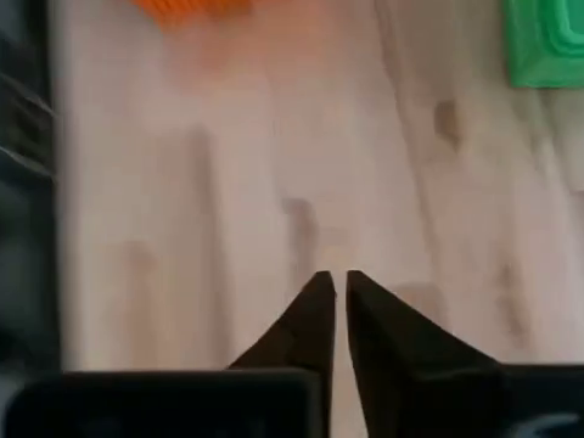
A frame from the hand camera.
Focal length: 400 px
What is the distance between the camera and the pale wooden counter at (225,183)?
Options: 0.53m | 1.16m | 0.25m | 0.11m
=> 0.25m
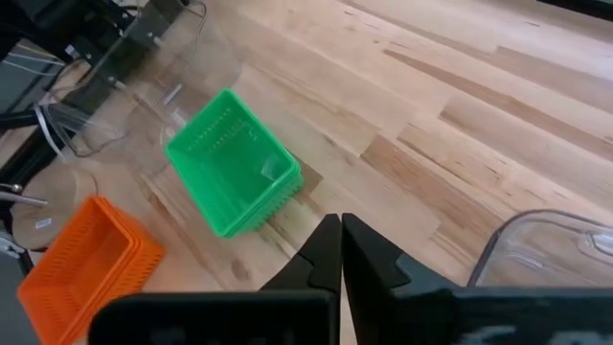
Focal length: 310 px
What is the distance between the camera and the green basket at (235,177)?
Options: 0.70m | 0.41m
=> 0.41m
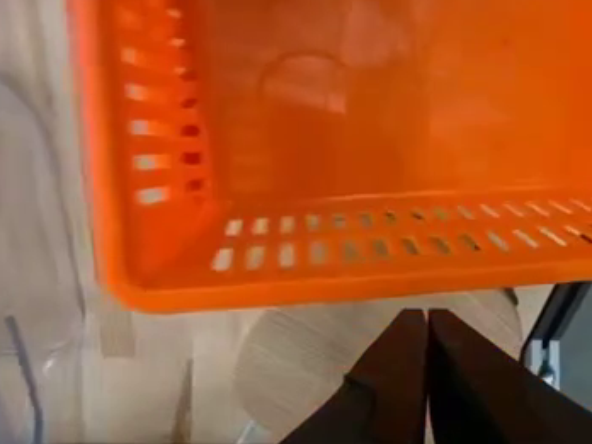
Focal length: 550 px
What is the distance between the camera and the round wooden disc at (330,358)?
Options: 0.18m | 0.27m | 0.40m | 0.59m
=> 0.27m
